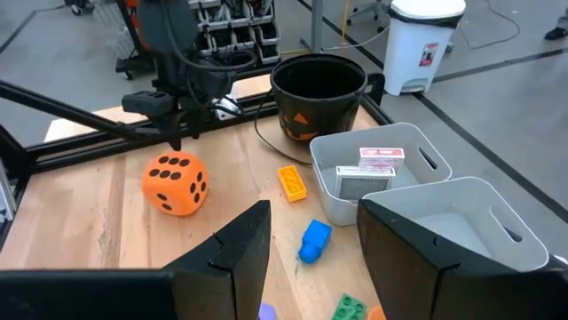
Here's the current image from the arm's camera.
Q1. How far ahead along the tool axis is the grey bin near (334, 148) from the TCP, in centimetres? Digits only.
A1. 38.5

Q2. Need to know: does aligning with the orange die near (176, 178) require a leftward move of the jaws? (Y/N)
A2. Y

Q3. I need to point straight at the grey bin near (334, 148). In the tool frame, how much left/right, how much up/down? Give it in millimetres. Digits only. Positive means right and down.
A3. (75, 99)

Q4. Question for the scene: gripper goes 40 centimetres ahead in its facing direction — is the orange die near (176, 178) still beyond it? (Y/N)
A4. N

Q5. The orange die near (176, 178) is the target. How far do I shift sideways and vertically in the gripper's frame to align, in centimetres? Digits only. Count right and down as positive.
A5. (-17.9, 12.2)

